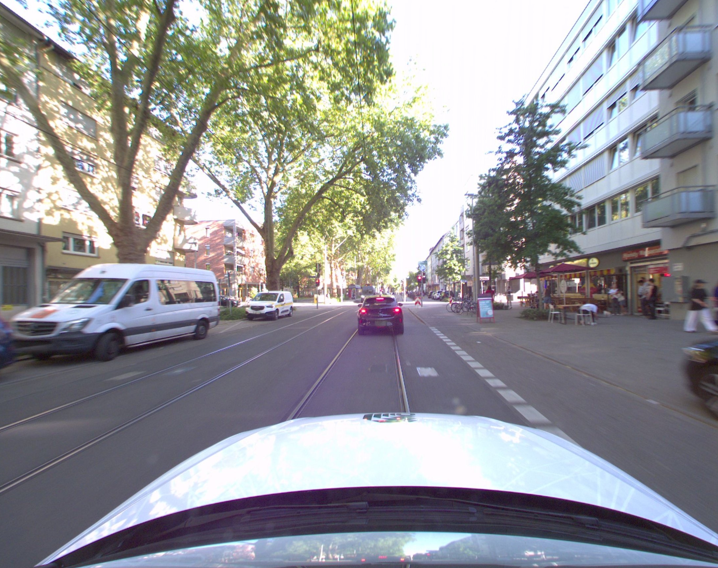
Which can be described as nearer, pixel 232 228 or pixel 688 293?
pixel 688 293

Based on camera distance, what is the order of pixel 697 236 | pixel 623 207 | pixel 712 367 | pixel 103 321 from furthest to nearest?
pixel 623 207, pixel 697 236, pixel 103 321, pixel 712 367

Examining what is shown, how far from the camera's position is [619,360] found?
6206 mm

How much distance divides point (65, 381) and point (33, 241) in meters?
17.8

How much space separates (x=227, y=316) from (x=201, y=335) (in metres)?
8.13

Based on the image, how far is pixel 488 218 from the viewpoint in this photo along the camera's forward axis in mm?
15614

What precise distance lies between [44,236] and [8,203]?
2.11m

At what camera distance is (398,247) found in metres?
76.1

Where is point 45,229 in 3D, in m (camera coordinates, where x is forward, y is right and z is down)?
(20.62, -18.38, -3.16)

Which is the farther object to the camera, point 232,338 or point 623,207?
point 623,207

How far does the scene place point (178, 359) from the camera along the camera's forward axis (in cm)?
818

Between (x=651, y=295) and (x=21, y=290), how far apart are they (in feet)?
105

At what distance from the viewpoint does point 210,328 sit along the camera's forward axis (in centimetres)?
1297

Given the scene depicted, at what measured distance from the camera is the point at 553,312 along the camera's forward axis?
13.2 meters

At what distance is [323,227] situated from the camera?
1271 inches

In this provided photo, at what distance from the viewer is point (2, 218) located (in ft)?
60.8

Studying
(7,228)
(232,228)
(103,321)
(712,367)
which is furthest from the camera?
(232,228)

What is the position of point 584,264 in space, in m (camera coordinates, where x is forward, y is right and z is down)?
(20.11, 15.02, -1.29)

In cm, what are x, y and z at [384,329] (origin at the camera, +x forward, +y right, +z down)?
(1336, 113, 187)

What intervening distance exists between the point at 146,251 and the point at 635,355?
1677 cm

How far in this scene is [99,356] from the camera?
27.8 feet

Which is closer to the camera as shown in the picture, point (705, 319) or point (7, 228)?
point (705, 319)

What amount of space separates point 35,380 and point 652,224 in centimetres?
1889
